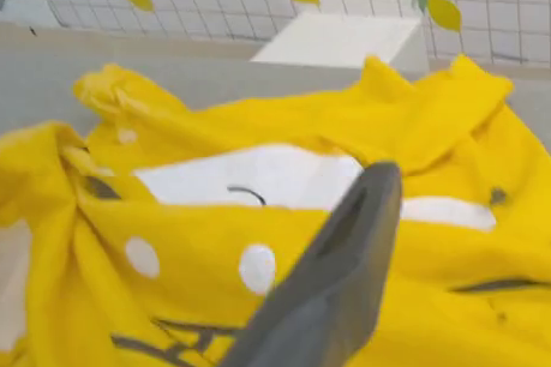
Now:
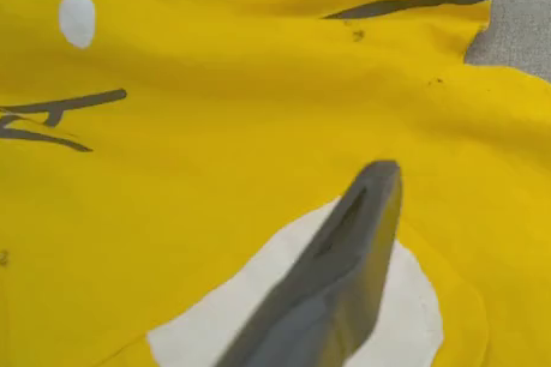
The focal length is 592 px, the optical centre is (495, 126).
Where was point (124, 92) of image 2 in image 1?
hidden
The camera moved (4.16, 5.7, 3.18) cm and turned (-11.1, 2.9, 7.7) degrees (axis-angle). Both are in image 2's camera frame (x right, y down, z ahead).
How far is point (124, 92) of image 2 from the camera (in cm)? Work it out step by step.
Match in image 1: hidden, so can't triangulate
Depth ≈ 19.4 cm
